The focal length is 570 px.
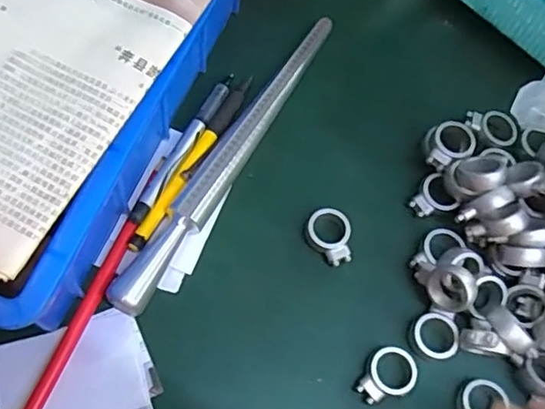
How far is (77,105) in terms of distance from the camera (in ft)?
0.80

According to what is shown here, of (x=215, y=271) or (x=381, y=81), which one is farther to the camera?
(x=381, y=81)

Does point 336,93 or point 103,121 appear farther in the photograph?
point 336,93

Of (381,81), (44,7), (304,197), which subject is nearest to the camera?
(44,7)

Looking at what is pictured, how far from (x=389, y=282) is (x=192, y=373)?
126 mm

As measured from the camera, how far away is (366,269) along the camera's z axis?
0.34 meters

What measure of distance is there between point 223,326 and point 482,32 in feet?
0.90

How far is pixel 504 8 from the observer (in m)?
0.41

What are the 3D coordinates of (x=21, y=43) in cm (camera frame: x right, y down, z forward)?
(-11.4, -7.3, 25.5)

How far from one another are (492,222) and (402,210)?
0.05 metres

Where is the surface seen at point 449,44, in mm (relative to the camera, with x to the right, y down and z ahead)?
(123, -112, 416)

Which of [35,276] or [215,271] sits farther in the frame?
[215,271]

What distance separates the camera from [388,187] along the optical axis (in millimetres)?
371

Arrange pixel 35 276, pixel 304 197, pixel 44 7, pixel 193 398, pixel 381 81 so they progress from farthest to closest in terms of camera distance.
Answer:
pixel 381 81, pixel 304 197, pixel 193 398, pixel 44 7, pixel 35 276

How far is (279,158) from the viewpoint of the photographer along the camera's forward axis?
0.37 meters

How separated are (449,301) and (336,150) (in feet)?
0.38

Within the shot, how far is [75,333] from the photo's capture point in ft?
0.99

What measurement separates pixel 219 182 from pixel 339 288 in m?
0.09

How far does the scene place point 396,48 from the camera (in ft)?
1.36

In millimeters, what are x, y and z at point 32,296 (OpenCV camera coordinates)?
(-100, 38, 231)

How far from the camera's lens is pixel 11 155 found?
23.6 centimetres

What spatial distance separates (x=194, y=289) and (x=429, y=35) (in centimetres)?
24.7

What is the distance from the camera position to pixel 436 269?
0.33 m
